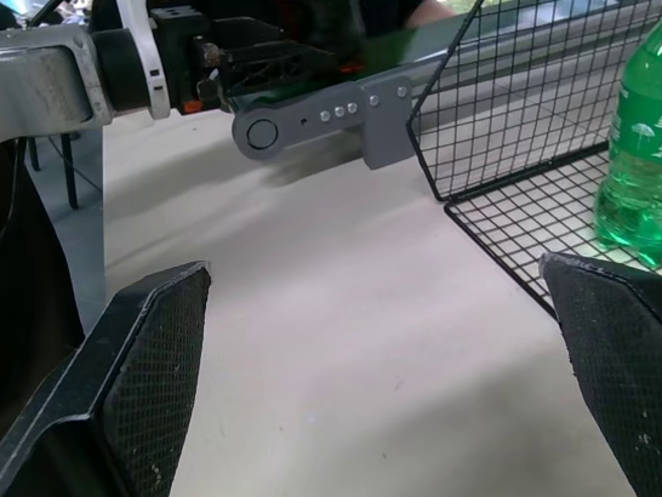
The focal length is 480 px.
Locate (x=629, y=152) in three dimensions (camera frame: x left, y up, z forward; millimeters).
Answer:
(-151, 49, 240)

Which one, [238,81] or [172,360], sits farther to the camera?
[238,81]

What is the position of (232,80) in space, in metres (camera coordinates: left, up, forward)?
(0.062, 0.105, 0.299)

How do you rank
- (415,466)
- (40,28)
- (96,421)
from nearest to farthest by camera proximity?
(96,421) → (415,466) → (40,28)

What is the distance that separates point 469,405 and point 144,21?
0.27 metres

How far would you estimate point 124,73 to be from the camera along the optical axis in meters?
0.27

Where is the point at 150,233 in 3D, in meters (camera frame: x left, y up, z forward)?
(0.145, 0.012, 0.385)

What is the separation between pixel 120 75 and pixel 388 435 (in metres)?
0.24

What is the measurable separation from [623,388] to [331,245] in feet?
0.86

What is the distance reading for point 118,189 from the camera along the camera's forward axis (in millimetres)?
452

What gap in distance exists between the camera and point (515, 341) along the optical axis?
0.803 ft

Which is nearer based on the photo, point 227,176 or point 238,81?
point 238,81

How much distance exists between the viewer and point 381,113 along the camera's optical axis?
1.161ft

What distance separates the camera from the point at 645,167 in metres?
0.24

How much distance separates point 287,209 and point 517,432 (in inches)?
9.24

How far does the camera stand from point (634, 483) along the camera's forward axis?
72 millimetres

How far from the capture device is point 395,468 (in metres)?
0.20

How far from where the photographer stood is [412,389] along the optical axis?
0.23 metres

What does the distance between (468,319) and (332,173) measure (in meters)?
0.19

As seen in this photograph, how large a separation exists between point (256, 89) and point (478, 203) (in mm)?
171

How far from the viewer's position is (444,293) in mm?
277

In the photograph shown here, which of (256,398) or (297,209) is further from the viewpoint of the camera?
(297,209)

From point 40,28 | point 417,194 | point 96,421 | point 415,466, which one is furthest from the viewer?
point 417,194
